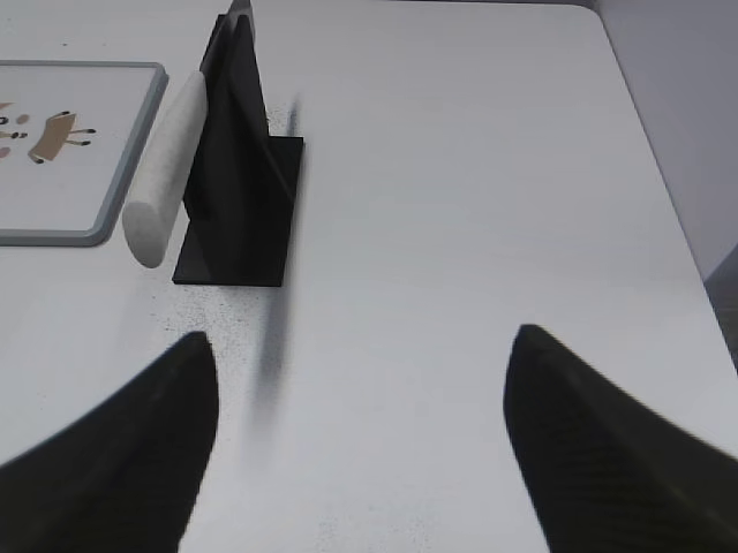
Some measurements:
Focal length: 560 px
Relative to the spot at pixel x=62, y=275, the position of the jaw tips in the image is lower.
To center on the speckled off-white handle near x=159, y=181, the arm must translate left.
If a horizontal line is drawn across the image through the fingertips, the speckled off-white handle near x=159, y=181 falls above it.
